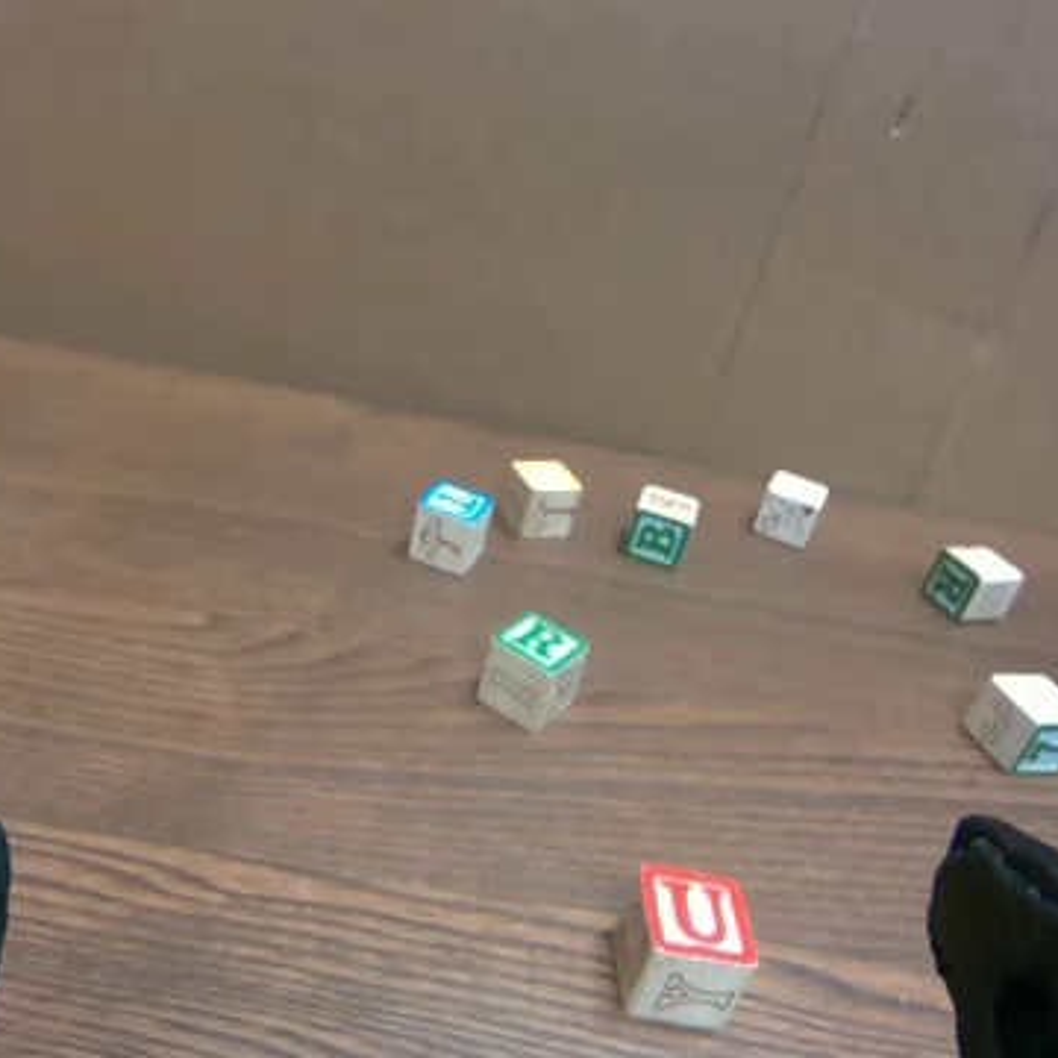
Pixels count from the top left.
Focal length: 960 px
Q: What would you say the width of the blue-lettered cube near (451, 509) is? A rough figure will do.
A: 0.03m
